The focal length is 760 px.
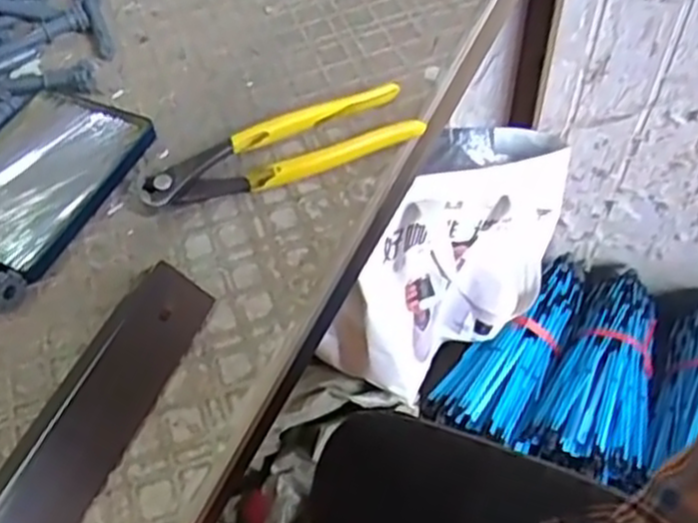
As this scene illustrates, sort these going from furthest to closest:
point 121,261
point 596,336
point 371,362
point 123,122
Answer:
point 596,336, point 371,362, point 123,122, point 121,261

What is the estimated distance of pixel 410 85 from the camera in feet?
1.55

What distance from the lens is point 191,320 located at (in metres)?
0.38

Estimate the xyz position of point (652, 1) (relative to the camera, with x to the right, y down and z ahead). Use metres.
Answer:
(0.297, -0.258, 0.784)

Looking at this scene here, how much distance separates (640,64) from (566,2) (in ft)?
0.34

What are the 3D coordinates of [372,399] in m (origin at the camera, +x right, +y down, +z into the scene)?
(0.027, 0.170, 0.952)

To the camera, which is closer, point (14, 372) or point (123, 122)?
point (14, 372)

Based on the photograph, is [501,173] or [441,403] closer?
[501,173]

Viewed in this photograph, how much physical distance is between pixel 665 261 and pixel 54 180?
846 mm

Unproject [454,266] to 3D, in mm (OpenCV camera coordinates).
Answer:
(116, 6, 867)

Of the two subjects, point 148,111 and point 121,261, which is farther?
point 148,111

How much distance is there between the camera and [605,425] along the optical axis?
92.5 cm

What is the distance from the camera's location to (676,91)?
850mm

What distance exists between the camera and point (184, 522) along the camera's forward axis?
0.33m

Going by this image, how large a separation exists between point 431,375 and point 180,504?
71.0 cm

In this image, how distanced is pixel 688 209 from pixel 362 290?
0.43 meters

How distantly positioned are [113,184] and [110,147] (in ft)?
0.09

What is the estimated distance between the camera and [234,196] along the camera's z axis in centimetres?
43.0

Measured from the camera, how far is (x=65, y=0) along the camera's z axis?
0.55 metres

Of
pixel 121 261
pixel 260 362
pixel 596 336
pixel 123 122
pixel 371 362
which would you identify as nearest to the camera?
pixel 260 362

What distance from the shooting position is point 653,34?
812mm

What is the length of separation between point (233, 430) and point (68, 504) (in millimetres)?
79

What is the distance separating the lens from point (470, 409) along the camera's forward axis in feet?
3.15
